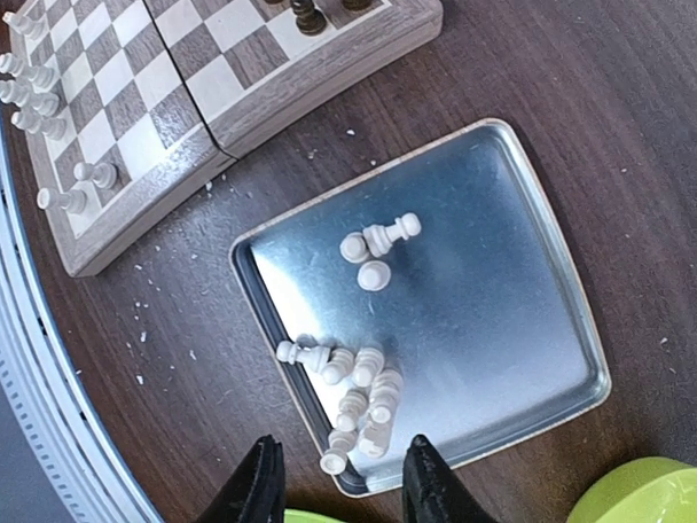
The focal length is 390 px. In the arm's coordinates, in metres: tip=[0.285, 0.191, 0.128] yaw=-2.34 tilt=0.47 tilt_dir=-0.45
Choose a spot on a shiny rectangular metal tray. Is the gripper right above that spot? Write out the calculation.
Shiny rectangular metal tray: pixel (482, 315)
Where the gripper would land: (373, 355)
Offset right in the image: about 0.059 m
Offset up in the image: about 0.018 m
Image right, in the arm's axes = (cos(yaw), sin(yaw)) = (cos(-2.34), sin(-2.34)) = (-0.696, -0.718)
Image up, in the arm's axes = (-sin(yaw), cos(yaw)) = (0.718, -0.696)
Move = offset right * image right + offset up * image up = 0.059 * (-0.696, -0.718) + 0.018 * (0.718, -0.696) = (-0.028, -0.055) m
New position = tip + move = (0.285, 0.191) + (-0.028, -0.055) = (0.257, 0.136) m
Length of the move = sqrt((-0.028)^2 + (-0.055)^2) = 0.062 m
Lined up (within 0.02 m)? 0.062 >= 0.02, so no
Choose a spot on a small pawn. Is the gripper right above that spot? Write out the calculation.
Small pawn: pixel (315, 357)
Where the gripper would land: (373, 355)
Offset right in the image: about -0.030 m
Offset up in the image: about -0.001 m
Image right, in the arm's axes = (cos(yaw), sin(yaw)) = (cos(-2.34), sin(-2.34)) = (-0.696, -0.718)
Image up, in the arm's axes = (-sin(yaw), cos(yaw)) = (0.718, -0.696)
Move = offset right * image right + offset up * image up = -0.030 * (-0.696, -0.718) + (-0.001) * (0.718, -0.696) = (0.020, 0.022) m
New position = tip + move = (0.285, 0.191) + (0.020, 0.022) = (0.305, 0.213) m
Length of the move = sqrt(0.020^2 + 0.022^2) = 0.030 m
Lined up (within 0.02 m)? 0.030 >= 0.02, so no
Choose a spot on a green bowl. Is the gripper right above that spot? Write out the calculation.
Green bowl: pixel (617, 502)
Where the gripper would land: (373, 355)
Offset right in the image: about 0.134 m
Offset up in the image: about -0.081 m
Image right, in the arm's axes = (cos(yaw), sin(yaw)) = (cos(-2.34), sin(-2.34)) = (-0.696, -0.718)
Image up, in the arm's axes = (-sin(yaw), cos(yaw)) = (0.718, -0.696)
Move = offset right * image right + offset up * image up = 0.134 * (-0.696, -0.718) + (-0.081) * (0.718, -0.696) = (-0.151, -0.040) m
New position = tip + move = (0.285, 0.191) + (-0.151, -0.040) = (0.134, 0.151) m
Length of the move = sqrt((-0.151)^2 + (-0.040)^2) = 0.156 m
Lined up (within 0.02 m)? 0.156 >= 0.02, so no
